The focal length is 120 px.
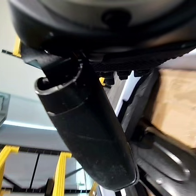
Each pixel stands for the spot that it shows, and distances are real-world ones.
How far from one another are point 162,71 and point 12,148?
46.83 inches

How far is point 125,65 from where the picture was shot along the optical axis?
0.237ft

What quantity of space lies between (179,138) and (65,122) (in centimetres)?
35.4

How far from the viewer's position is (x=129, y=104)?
48.8cm

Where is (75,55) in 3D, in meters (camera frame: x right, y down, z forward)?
(-0.011, -0.021, 0.062)

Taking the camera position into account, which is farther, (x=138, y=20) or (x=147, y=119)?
(x=147, y=119)

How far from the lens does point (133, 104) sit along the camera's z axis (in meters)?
0.457

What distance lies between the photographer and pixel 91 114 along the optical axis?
0.228 ft

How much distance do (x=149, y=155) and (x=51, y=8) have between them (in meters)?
0.426

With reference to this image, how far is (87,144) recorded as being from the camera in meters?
0.078

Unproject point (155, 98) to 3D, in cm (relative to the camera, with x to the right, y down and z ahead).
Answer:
(20.8, 0.2, 43.1)

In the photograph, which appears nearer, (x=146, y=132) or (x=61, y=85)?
(x=61, y=85)

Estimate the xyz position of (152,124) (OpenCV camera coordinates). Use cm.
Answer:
(18.9, 9.2, 41.1)

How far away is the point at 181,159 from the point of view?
0.285 m

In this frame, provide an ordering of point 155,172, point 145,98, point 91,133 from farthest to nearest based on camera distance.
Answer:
1. point 145,98
2. point 155,172
3. point 91,133

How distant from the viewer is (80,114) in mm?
68

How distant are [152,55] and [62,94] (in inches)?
1.96

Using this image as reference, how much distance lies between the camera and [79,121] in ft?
0.231

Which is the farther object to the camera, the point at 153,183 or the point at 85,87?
the point at 153,183

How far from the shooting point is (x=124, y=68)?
7.6cm

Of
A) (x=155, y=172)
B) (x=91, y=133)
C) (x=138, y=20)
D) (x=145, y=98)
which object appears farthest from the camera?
(x=145, y=98)

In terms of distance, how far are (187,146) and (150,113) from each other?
16.3cm

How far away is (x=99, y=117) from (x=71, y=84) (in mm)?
25
